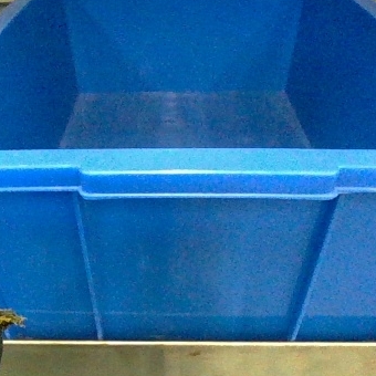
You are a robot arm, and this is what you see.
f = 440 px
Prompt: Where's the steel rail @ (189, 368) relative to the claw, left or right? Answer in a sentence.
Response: In the photo, the steel rail @ (189, 368) is found to the right of the gripper.

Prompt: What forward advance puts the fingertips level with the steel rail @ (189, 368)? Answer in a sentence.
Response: The fingertips would draw even with the steel rail @ (189, 368) after a forward move of 0.133 m.

